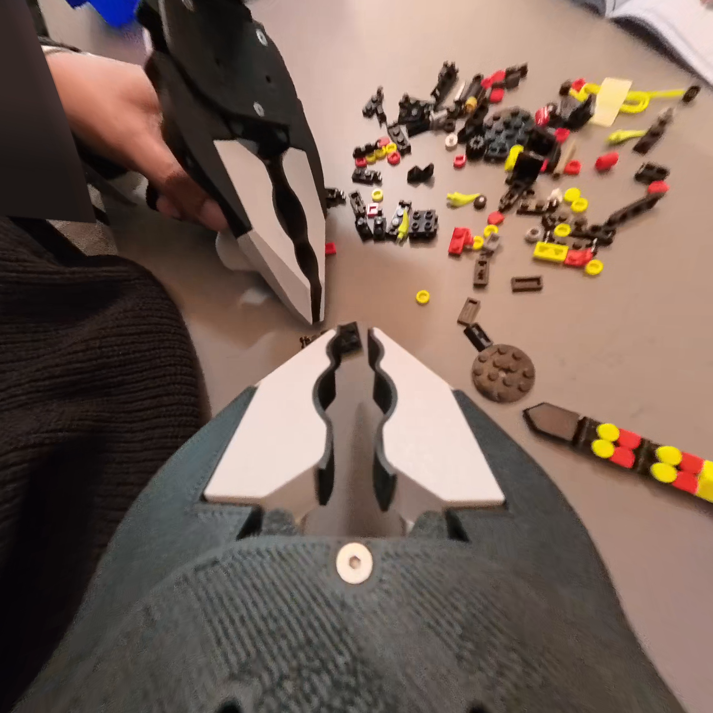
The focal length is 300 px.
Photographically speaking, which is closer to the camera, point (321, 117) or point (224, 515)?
point (224, 515)

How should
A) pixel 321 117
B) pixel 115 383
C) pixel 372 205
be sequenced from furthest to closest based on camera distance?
pixel 321 117 > pixel 372 205 > pixel 115 383

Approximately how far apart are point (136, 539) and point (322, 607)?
3.8cm

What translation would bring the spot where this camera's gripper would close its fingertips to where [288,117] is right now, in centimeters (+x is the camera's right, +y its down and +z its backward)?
(-3.8, -12.0, -1.6)

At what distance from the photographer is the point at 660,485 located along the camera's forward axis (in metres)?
0.14

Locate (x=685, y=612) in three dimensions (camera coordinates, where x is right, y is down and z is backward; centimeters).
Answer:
(14.2, 11.0, -12.9)

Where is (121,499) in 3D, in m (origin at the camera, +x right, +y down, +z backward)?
(-0.126, 0.077, -0.160)

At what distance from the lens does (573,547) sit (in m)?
0.06

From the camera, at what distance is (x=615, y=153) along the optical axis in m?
0.17

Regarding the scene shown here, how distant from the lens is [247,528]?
0.06m

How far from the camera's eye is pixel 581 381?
15.8cm

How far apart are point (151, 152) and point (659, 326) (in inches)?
10.99

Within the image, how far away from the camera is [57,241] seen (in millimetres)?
227

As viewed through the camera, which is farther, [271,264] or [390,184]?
[390,184]

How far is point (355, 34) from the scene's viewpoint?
254mm

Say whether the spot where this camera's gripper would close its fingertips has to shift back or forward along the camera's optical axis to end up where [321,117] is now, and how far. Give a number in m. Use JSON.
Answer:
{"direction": "forward", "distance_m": 0.089}

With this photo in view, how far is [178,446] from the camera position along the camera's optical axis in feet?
0.59

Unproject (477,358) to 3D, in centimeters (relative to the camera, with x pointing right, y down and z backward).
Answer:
(6.9, 0.1, -17.1)

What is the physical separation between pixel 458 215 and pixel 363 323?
94 mm

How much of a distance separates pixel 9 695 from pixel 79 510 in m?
0.07

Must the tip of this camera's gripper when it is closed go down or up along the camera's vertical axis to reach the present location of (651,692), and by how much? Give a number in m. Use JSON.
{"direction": "down", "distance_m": 0.060}

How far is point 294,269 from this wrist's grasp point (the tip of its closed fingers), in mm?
52

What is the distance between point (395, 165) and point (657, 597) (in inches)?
10.98

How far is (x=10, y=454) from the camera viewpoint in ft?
0.45

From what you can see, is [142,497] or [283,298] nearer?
[142,497]

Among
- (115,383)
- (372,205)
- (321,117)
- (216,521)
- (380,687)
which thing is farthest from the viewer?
(321,117)

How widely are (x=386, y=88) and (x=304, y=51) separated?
0.314ft
